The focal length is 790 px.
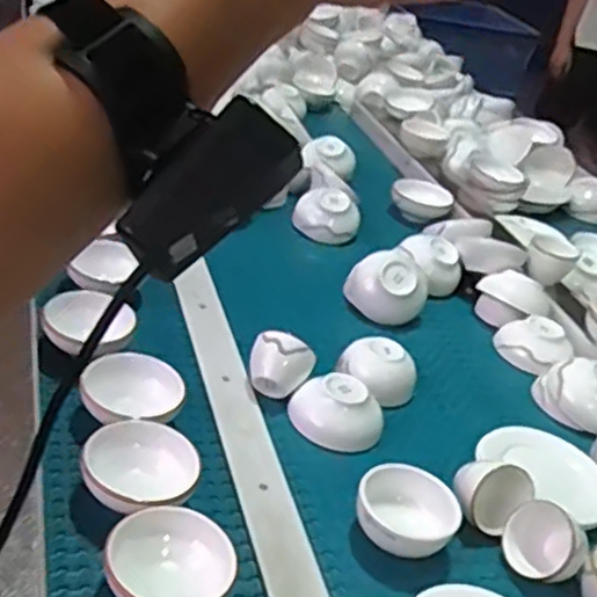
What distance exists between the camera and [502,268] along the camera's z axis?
1244mm

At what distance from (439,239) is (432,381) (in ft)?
1.01

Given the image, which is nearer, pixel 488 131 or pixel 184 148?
pixel 184 148

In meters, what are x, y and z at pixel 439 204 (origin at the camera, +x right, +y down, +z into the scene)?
(0.245, -0.163, 1.420)

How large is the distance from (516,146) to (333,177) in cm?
56.4

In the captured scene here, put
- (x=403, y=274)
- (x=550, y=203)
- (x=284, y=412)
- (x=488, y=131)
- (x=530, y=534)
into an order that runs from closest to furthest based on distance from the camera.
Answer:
(x=530, y=534), (x=284, y=412), (x=403, y=274), (x=550, y=203), (x=488, y=131)

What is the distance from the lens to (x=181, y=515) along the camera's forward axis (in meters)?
0.66

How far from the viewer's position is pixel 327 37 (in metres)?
2.08

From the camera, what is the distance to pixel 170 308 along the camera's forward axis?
101.8cm

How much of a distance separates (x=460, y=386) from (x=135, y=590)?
0.54m

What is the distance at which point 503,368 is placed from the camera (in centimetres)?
111.0

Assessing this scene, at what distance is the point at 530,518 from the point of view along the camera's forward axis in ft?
2.70

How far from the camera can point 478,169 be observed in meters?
1.56

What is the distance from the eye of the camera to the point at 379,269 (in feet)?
3.66

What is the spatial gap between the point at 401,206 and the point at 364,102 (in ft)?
1.54

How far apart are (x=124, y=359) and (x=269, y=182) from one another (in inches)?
22.58

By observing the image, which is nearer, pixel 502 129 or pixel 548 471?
pixel 548 471

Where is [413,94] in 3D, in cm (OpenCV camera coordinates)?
(25.8, -46.2, 185.8)

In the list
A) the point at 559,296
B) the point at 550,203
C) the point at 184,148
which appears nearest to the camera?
the point at 184,148

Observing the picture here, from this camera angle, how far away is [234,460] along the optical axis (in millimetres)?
817

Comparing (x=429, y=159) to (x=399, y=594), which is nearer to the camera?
(x=399, y=594)

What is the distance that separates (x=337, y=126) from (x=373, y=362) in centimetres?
107.2

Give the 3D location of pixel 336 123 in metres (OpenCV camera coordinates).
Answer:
(0.089, -0.419, 1.938)
